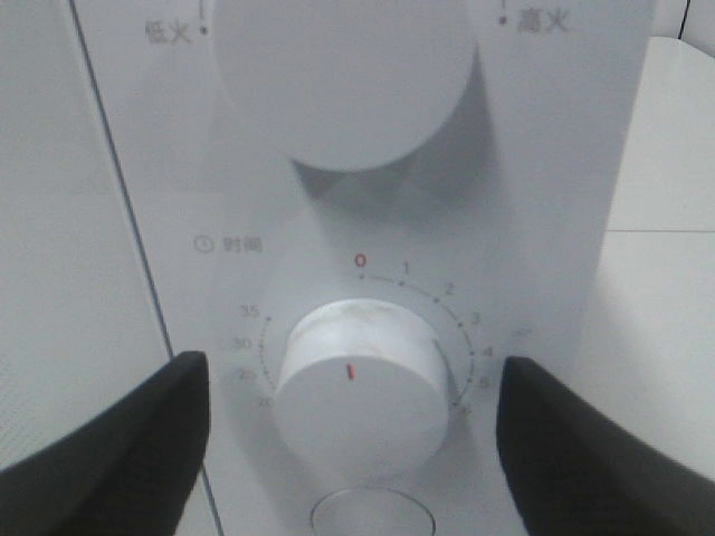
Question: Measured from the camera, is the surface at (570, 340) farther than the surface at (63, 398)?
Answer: No.

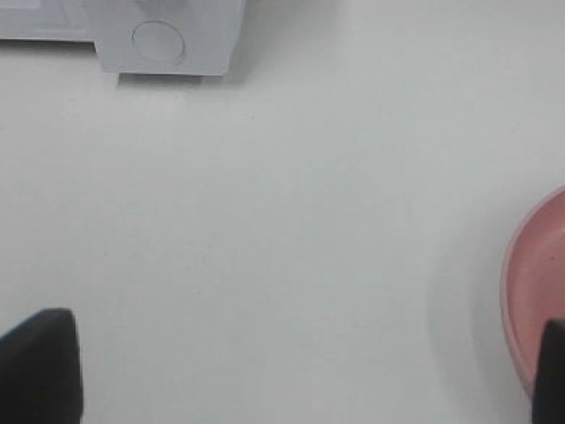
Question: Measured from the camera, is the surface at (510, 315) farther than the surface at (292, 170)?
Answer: No.

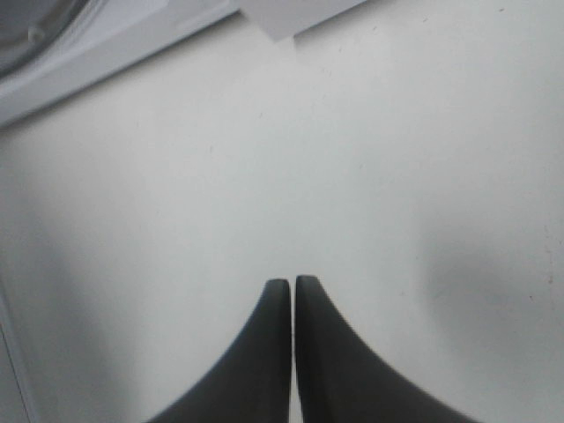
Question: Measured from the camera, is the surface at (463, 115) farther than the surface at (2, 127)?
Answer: No.

